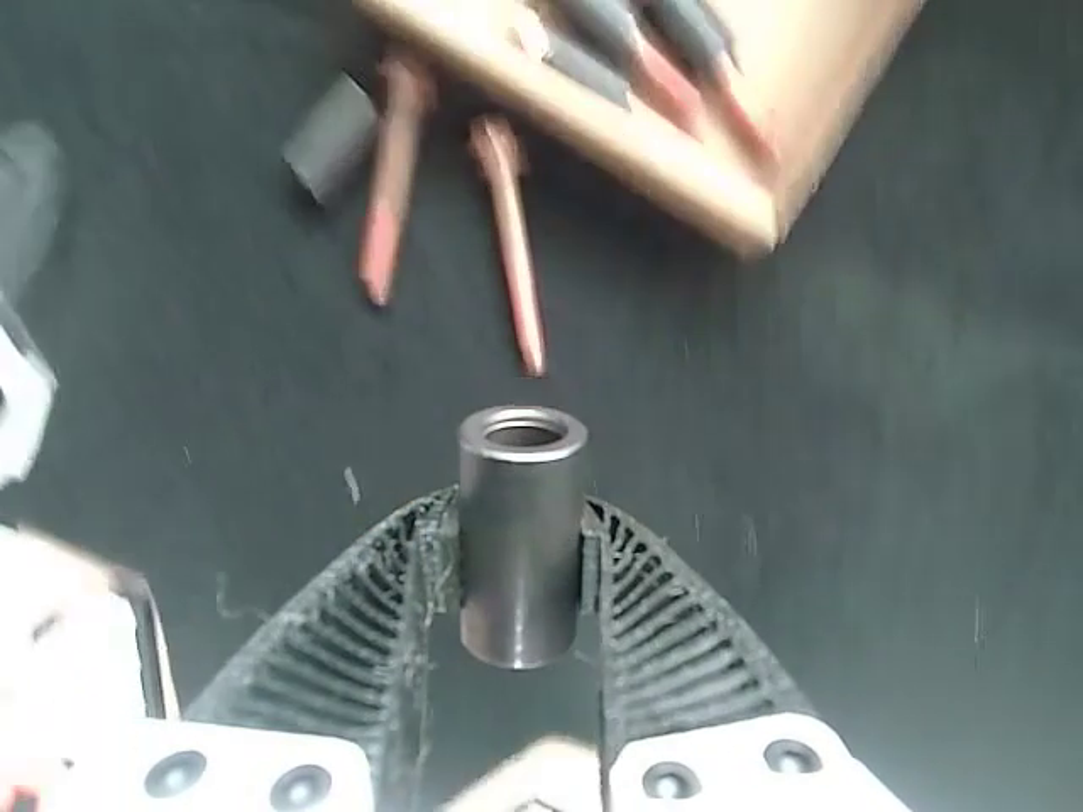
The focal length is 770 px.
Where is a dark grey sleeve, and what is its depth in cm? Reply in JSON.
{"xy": [520, 560], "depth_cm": 11.7}
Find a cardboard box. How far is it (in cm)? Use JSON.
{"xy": [711, 170], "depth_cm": 24.0}
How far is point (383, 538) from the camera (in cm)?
11.6
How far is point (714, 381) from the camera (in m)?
0.281
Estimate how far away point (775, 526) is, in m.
0.283
